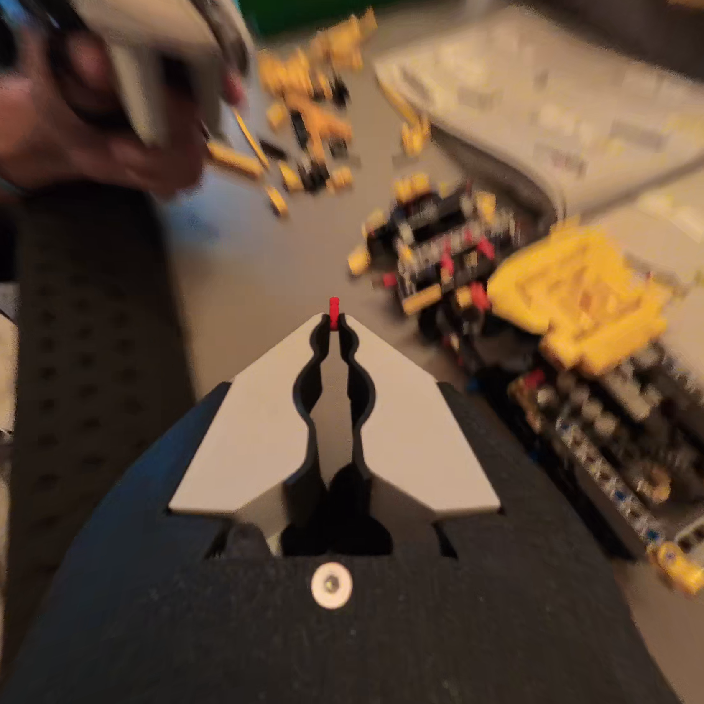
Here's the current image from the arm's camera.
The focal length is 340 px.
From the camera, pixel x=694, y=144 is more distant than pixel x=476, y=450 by 0.190 m.
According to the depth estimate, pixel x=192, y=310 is 0.234 m from the camera.
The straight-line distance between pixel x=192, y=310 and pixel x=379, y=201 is 0.169 m.
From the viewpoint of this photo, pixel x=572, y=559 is 0.058 m away.
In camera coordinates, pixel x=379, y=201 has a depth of 0.275 m.
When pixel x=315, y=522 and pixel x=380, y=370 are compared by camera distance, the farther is pixel x=315, y=522.
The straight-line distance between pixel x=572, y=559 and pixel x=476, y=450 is 0.024 m.
